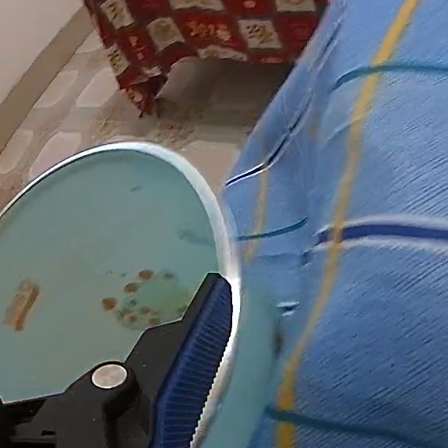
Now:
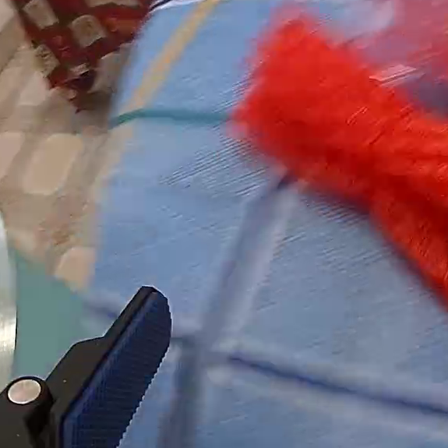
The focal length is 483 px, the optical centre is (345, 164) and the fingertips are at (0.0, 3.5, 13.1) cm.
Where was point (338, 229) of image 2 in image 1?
out of view
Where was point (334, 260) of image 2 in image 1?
out of view
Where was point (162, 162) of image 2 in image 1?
[433, 103]
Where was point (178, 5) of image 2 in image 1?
out of view
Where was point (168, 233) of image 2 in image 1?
out of view
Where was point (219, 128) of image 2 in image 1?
out of view
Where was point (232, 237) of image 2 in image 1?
out of view
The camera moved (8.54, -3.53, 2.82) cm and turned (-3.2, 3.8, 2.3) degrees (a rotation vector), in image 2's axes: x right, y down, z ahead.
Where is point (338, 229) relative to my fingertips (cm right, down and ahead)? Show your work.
Match in image 1: out of view, so can't triangulate
Depth by eye ≈ 13.6 cm
Right of the camera = (x - centre x) * depth / focal length = (338 - 345) * 13.6 / 483 = -0.2 cm
Down from the camera = (y - centre y) * depth / focal length = (229 - 164) * 13.6 / 483 = 1.8 cm
From the fingertips = (right, down, depth) - fingertips = (-0.2, 1.8, 13.6) - (0.0, 3.5, 13.1) = (-0.2, -1.7, 0.5) cm
Is that point where the fingertips would close? maybe
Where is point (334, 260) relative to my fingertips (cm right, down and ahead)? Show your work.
Match in image 1: out of view, so can't triangulate
Depth by eye ≈ 13.0 cm
Right of the camera = (x - centre x) * depth / focal length = (334 - 345) * 13.0 / 483 = -0.3 cm
Down from the camera = (y - centre y) * depth / focal length = (260 - 164) * 13.0 / 483 = 2.6 cm
From the fingertips = (right, down, depth) - fingertips = (-0.3, 2.6, 13.0) - (0.0, 3.5, 13.1) = (-0.3, -0.9, -0.1) cm
Is that point where the fingertips would close? yes
